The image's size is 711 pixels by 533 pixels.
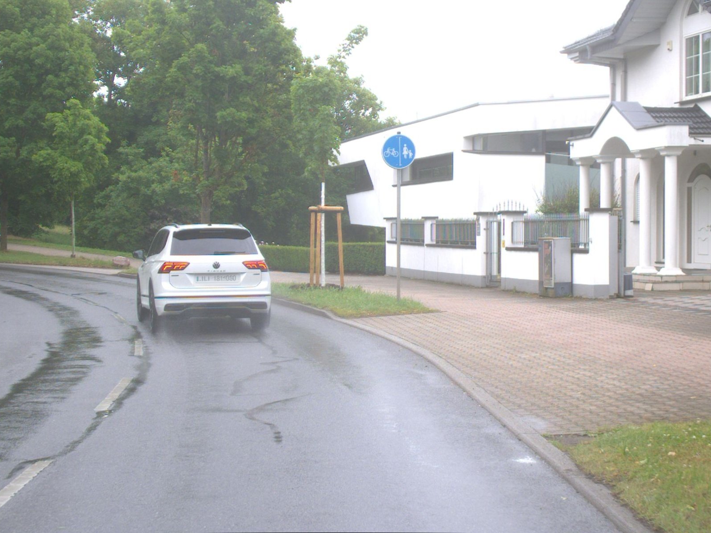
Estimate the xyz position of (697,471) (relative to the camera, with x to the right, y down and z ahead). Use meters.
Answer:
(1.97, 1.18, 8.85)

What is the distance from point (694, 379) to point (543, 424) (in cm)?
291

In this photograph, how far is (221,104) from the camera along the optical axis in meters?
40.3

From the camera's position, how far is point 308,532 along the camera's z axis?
25.7ft

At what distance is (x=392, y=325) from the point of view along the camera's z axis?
73.2 ft

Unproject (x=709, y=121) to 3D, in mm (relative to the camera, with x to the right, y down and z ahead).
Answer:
(8034, -3287, 34736)

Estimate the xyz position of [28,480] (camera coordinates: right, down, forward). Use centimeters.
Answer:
(-205, 133, 949)

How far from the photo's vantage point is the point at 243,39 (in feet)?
134

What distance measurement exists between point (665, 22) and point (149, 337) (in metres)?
20.4

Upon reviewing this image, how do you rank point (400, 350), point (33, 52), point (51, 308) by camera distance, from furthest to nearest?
point (33, 52)
point (51, 308)
point (400, 350)

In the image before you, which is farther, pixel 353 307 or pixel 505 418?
pixel 353 307

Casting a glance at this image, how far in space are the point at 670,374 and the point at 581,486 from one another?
231 inches

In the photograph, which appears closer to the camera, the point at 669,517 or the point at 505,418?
the point at 669,517

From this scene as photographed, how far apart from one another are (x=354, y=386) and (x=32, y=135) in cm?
4730

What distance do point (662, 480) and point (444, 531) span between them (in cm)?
158

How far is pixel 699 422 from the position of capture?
442 inches

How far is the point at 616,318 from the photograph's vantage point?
71.4ft

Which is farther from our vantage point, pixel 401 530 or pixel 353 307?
pixel 353 307

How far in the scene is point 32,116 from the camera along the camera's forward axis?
193ft

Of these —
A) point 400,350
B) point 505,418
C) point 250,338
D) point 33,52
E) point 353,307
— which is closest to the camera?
point 505,418

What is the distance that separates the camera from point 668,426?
10.9 m

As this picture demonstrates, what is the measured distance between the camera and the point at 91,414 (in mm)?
12690

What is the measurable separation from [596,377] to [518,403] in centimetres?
178
